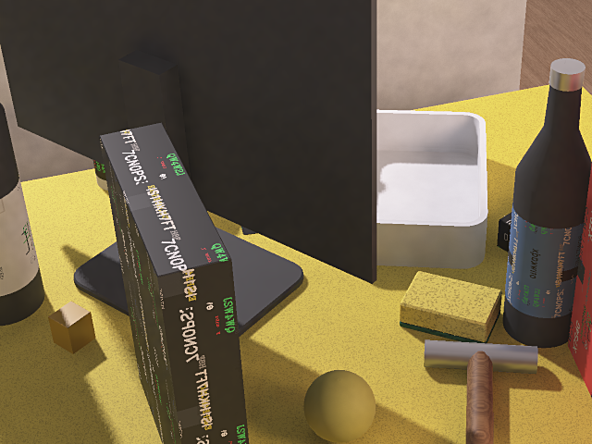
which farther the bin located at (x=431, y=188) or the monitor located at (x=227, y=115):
the bin
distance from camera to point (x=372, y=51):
92.5 cm
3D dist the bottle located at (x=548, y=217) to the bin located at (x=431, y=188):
33.8 cm
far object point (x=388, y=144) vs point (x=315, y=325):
point (x=388, y=144)
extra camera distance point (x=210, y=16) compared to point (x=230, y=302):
17.8 cm
